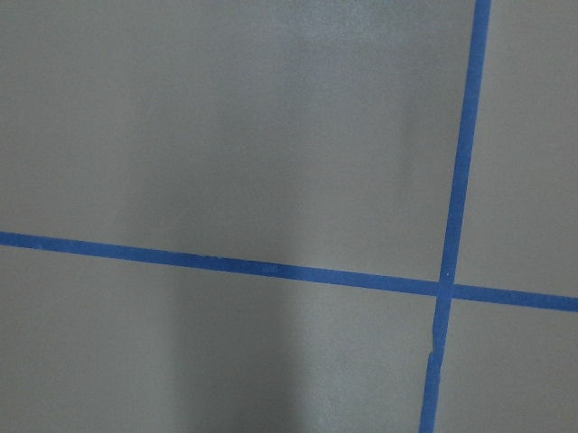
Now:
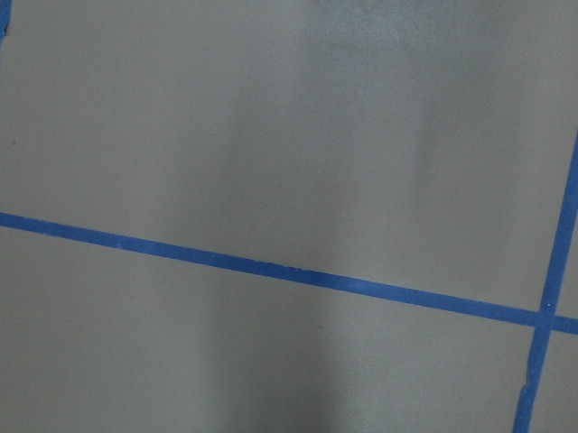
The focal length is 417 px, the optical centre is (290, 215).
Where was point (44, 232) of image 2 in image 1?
out of view
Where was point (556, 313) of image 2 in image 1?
[455, 281]
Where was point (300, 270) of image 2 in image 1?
[216, 258]
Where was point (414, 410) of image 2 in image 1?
[332, 384]
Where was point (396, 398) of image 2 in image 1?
[314, 373]
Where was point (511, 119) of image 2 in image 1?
[401, 103]
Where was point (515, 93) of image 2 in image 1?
[403, 78]
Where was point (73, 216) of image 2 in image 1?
out of view
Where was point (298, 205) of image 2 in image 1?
[210, 195]
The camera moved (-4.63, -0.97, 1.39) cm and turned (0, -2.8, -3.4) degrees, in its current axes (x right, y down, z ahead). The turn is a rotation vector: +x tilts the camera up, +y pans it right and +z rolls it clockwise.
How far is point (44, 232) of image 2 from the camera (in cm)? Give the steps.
In image 1: out of view, so can't triangulate
Estimated depth ~ 30.3 cm
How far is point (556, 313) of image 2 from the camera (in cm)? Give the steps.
In image 1: (455, 281)
Lens distortion: small
Without the rotation = (455, 281) rotated by (0, 2.8, 3.4) degrees = (475, 293)
Disparity in x = 475 - 556 = -81 px
Pixels from centre = 475 - 290 = 185 px
Depth = (focal length * move right - pixels from centre * move ahead) / disparity = (417 * (-4.63) - 185 * 1.39) / (-81) = (-1930.71 - 257.15) / (-81) = -2187.86 / (-81) = 27.0 cm
